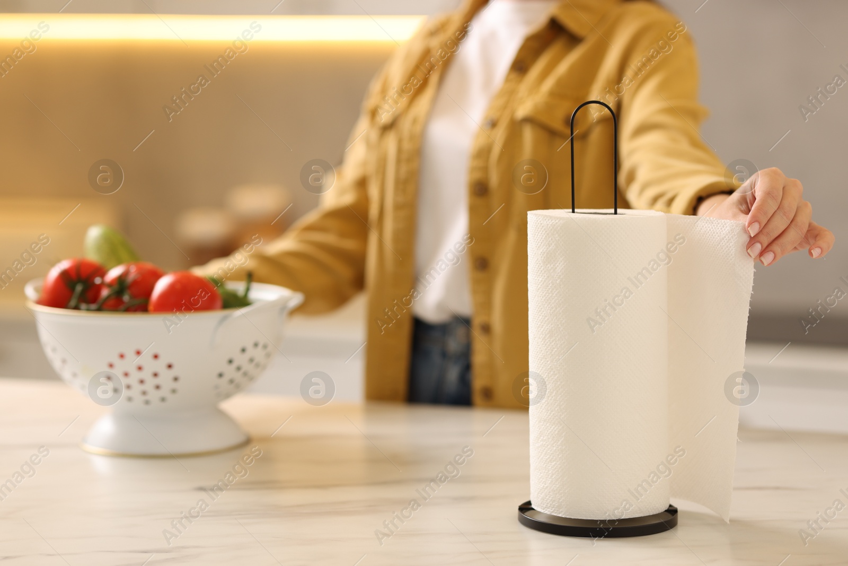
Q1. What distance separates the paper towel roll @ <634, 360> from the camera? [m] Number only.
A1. 0.970

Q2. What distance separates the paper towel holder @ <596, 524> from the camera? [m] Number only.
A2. 0.994

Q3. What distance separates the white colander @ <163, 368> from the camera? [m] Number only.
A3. 1.194

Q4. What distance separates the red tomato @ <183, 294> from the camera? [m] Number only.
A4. 1.197

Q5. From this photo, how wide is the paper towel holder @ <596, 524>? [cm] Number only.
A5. 11.9

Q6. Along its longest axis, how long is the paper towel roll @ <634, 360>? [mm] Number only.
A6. 233

